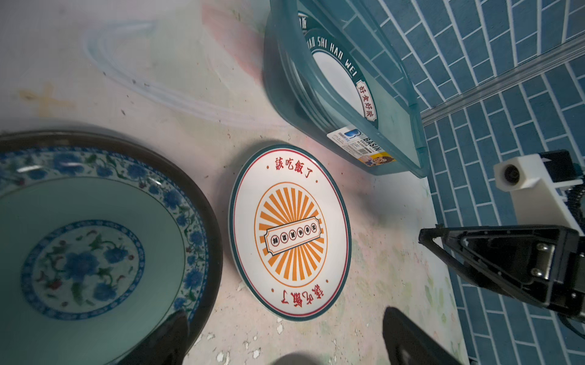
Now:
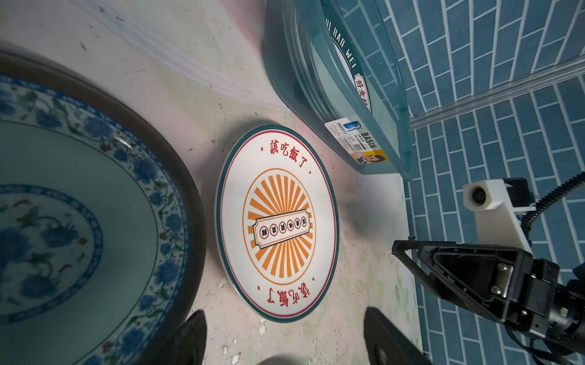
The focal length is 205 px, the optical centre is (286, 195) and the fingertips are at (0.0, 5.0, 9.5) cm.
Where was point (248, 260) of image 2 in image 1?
[261, 266]
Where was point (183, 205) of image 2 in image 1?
[202, 223]
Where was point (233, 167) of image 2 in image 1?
[242, 186]
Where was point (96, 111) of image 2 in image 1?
[134, 159]
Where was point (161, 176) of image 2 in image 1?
[184, 202]
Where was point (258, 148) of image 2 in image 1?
[264, 167]
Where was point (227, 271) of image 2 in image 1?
[242, 276]
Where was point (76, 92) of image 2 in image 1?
[121, 149]
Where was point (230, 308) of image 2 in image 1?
[249, 309]
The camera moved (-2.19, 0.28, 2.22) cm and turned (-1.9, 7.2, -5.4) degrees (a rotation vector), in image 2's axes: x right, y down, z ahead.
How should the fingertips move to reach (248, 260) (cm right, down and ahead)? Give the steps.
Same point in image 1: (261, 266)
Lens distortion: small, but non-square pixels can throw off triangulation
Depth ≈ 17.7 cm
Right of the camera ≈ -3.3 cm
Down from the camera ≈ 5.2 cm
Offset = (right, down, depth) − fingertips = (-3.3, 5.2, 17.7) − (0.0, 5.0, 9.5) = (-3.3, 0.2, 8.2) cm
If I closed now, would that point be between the fingertips? no
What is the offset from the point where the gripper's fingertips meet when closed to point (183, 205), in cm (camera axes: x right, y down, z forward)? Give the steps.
Same point in image 1: (202, 223)
Lens distortion: small, but non-square pixels can throw off triangulation
Depth ≈ 13.7 cm
Right of the camera = (x − centre x) × depth ÷ focal length = (183 − 286) × 13.7 ÷ 205 = -6.9 cm
Down from the camera = (y − centre y) × depth ÷ focal length = (205 − 195) × 13.7 ÷ 205 = 0.7 cm
Offset = (right, down, depth) − fingertips = (-6.9, 0.7, 13.7) − (0.0, 5.0, 9.5) = (-6.9, -4.3, 4.2) cm
If I closed now, would that point be between the fingertips? no
